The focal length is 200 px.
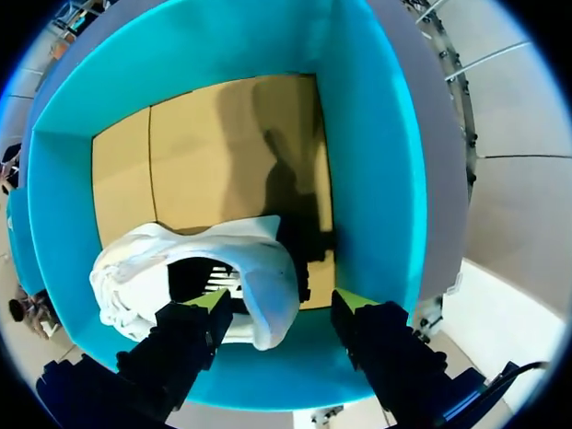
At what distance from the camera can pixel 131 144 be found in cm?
18.9

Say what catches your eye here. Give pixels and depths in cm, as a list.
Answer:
- box wall (372,156): 10.0 cm

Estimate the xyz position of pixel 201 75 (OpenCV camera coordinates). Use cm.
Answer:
(-9.1, -15.1, 15.7)

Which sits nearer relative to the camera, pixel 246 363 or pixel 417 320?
pixel 246 363

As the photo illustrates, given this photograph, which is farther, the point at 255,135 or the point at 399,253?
the point at 255,135

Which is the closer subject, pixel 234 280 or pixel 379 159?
pixel 379 159

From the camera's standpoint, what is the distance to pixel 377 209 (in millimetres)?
103

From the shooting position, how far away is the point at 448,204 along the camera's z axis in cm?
20.9

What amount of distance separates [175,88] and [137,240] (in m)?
0.177

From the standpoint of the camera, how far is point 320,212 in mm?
204

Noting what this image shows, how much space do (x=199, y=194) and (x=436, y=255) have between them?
0.328 meters

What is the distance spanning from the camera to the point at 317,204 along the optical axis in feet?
0.666

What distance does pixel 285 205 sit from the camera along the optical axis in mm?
203

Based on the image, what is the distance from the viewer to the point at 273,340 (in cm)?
9.1

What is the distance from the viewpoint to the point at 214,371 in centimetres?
12.2

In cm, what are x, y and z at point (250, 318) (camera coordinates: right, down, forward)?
(-3.0, 8.7, 14.4)

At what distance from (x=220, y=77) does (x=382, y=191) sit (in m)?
0.203

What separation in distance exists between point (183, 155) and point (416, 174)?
8.63 inches
